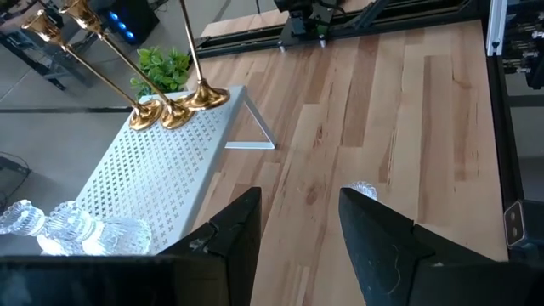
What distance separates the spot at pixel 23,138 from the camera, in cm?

310.8 cm

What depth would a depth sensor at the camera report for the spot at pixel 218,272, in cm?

5.4 cm

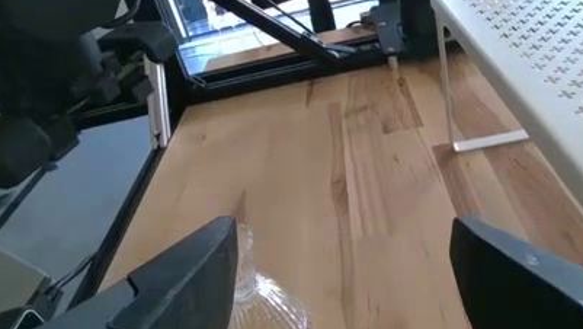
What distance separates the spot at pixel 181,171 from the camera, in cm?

56.4 cm

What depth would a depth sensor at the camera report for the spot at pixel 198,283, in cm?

7.8 cm

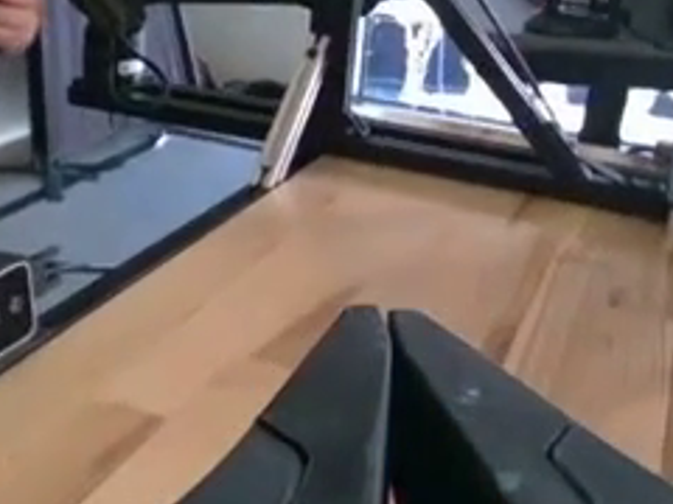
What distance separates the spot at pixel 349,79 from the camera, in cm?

81.3 cm

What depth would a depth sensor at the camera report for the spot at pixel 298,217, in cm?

70.0 cm

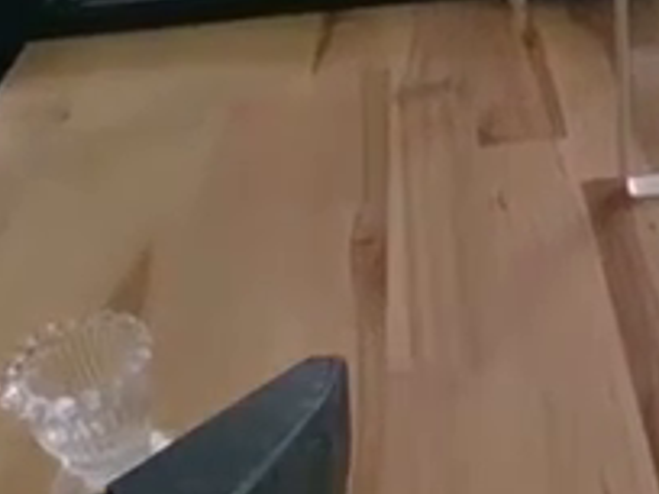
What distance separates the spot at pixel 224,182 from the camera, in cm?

52.3 cm

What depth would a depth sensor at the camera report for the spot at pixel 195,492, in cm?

7.7 cm

